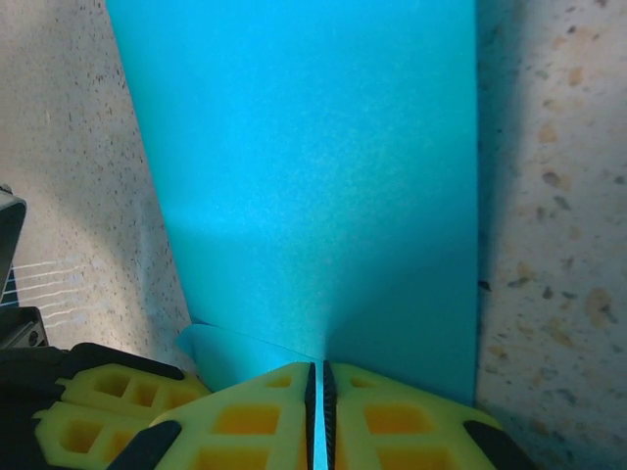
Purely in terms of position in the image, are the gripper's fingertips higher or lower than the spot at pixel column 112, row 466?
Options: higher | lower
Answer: higher
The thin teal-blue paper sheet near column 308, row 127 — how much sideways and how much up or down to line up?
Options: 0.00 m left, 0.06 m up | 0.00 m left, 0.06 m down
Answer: 0.00 m left, 0.06 m up
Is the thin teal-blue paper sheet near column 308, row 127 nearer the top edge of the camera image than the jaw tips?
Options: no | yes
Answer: yes
